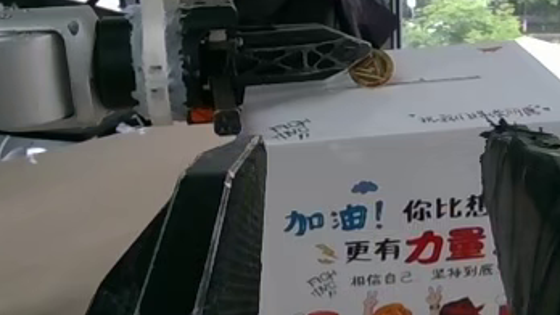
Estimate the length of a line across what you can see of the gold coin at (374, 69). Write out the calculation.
Actual span ≈ 2.2 cm
Edges: (360, 84), (388, 56)
Span in pixels = √((388 − 360)² + (84 − 56)²) = 40 px
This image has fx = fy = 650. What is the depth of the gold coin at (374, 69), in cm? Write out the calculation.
Depth = focal length × actual span ÷ span in pixels = 650 × 2.2 ÷ 40 = 35.8 cm
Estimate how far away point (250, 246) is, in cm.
8.6
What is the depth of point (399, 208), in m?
0.297
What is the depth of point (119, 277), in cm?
6.8
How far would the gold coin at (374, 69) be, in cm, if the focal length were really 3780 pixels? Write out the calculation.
Depth = focal length × actual span ÷ span in pixels = 3780 × 2.2 ÷ 40 = 207.9 cm
